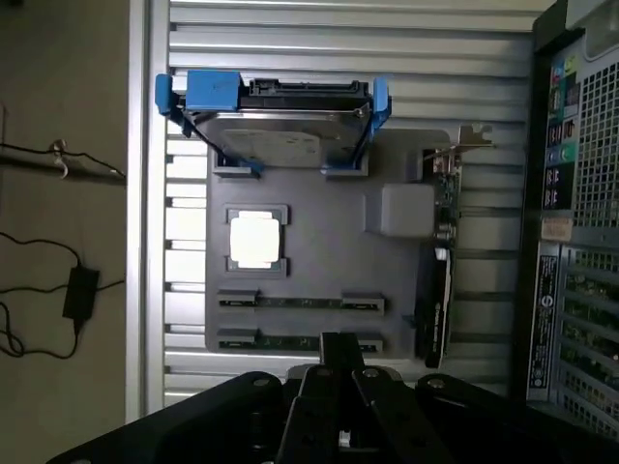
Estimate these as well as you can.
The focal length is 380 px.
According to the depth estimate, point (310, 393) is 0.097 m from the camera.
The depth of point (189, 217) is 0.354 m.
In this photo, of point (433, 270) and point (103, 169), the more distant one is point (103, 169).
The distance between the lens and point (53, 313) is 1.238 m.
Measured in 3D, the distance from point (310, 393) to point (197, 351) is 0.294 m.
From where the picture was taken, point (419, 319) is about 0.300 m away.
